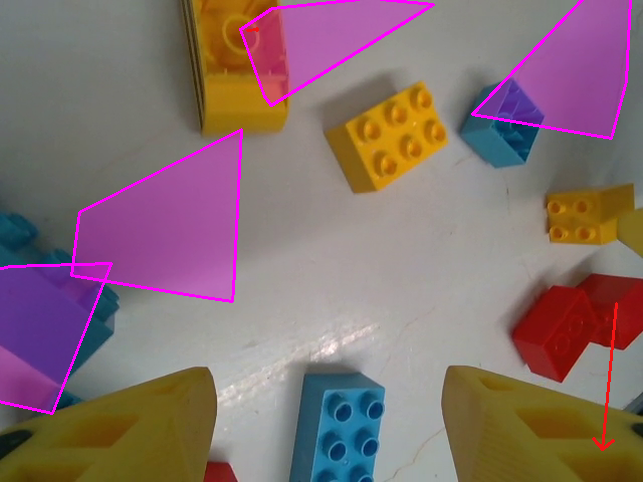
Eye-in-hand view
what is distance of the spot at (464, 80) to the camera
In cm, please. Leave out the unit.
21
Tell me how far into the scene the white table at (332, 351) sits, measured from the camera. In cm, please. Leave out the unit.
18
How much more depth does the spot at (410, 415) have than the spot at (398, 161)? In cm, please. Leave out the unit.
4
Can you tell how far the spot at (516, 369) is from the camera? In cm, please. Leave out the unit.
24
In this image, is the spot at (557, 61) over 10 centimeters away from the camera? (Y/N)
Y
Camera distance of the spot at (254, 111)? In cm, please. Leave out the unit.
14
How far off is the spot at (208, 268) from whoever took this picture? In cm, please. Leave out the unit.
16
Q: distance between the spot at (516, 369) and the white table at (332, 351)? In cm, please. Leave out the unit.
14
